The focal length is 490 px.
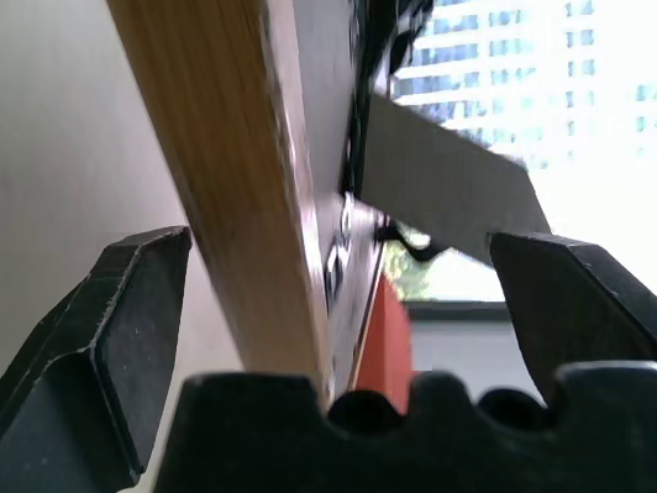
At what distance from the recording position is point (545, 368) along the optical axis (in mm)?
82

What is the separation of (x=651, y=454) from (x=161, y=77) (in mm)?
73

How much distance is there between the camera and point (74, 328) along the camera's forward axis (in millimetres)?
61

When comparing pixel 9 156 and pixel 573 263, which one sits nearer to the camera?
pixel 573 263

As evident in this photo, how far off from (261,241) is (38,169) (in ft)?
0.280

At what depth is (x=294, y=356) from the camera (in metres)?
0.117

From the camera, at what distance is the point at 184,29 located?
0.065m

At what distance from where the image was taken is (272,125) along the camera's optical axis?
0.072 m

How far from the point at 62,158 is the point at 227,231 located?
85 mm

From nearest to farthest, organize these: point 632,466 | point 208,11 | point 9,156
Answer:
point 632,466, point 208,11, point 9,156

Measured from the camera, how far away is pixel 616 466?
4.1 centimetres

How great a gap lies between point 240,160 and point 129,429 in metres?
0.043

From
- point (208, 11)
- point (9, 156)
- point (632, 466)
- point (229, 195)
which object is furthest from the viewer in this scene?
point (9, 156)

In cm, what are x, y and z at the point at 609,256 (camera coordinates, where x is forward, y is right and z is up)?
(7.9, 4.5, -0.2)

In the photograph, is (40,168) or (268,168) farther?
(40,168)

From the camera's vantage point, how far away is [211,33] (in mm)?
65

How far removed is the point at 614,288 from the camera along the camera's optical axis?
2.78 inches

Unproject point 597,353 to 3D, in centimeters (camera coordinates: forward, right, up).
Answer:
(7.1, 3.8, -1.5)

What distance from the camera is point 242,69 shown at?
6.7 cm

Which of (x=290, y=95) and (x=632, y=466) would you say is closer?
(x=632, y=466)

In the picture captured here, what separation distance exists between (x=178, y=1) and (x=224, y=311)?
0.221 ft

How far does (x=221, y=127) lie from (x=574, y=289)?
6.0cm

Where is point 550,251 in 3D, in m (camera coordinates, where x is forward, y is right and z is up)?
(0.084, 0.037, -0.001)
